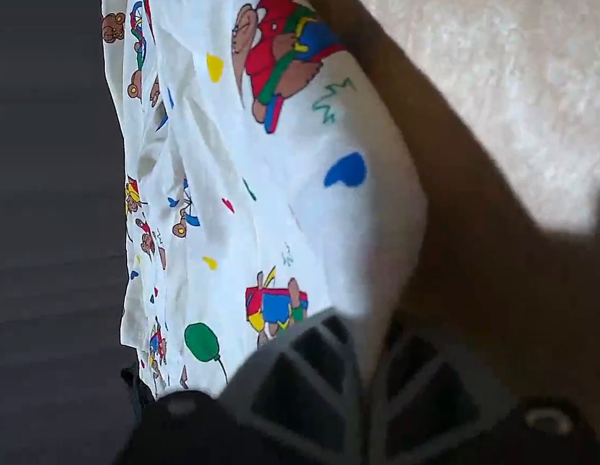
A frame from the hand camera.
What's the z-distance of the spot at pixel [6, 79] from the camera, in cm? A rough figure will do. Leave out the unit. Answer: 101
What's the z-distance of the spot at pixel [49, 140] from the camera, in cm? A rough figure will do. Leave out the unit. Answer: 112
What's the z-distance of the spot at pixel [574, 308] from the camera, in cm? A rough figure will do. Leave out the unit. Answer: 9
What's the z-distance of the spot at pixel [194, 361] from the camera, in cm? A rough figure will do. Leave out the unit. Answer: 32
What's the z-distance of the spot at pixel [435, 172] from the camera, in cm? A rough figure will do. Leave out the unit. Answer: 11
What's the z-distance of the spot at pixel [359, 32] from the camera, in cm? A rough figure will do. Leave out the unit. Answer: 13
